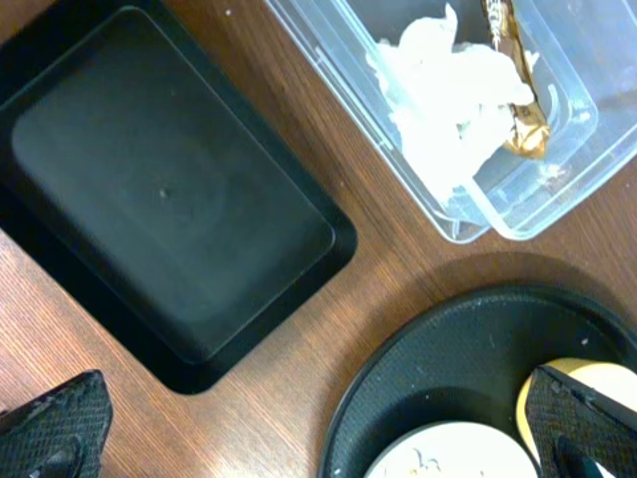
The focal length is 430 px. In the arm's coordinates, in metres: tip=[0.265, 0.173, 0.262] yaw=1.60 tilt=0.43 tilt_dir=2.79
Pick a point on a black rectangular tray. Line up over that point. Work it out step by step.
Black rectangular tray: at (96, 134)
Going straight down, the gripper lands at: (265, 262)
Error right in the picture ≈ -0.132 m
Error up in the picture ≈ 0.101 m
Picture right, in the arm's axes = (cos(yaw), sin(yaw)) = (cos(1.60), sin(1.60)) = (-0.029, 1.000)
Picture up, in the arm's axes = (-sin(yaw), cos(yaw)) = (-1.000, -0.029)
Move = error right × picture right + error up × picture up = -0.132 × (-0.029, 1.000) + 0.101 × (-1.000, -0.029) = (-0.097, -0.135) m
Target = tip + move = (0.265, 0.173) + (-0.097, -0.135) = (0.168, 0.038) m
Distance to move = √((-0.097)² + (-0.135)²) = 0.166 m
Lined up before moving (within 0.02 m)? 0.166 ≥ 0.02, so no
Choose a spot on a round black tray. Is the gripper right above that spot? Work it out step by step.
Round black tray: at (446, 372)
Going straight down, the gripper lands at: (265, 262)
Error right in the picture ≈ 0.166 m
Error up in the picture ≈ -0.104 m
Picture right, in the arm's axes = (cos(yaw), sin(yaw)) = (cos(1.60), sin(1.60)) = (-0.029, 1.000)
Picture up, in the arm's axes = (-sin(yaw), cos(yaw)) = (-1.000, -0.029)
Move = error right × picture right + error up × picture up = 0.166 × (-0.029, 1.000) + (-0.104) × (-1.000, -0.029) = (0.099, 0.169) m
Target = tip + move = (0.265, 0.173) + (0.099, 0.169) = (0.364, 0.342) m
Distance to move = √(0.099² + 0.169²) = 0.196 m
Lined up (within 0.02 m)? 0.196 ≥ 0.02, so no
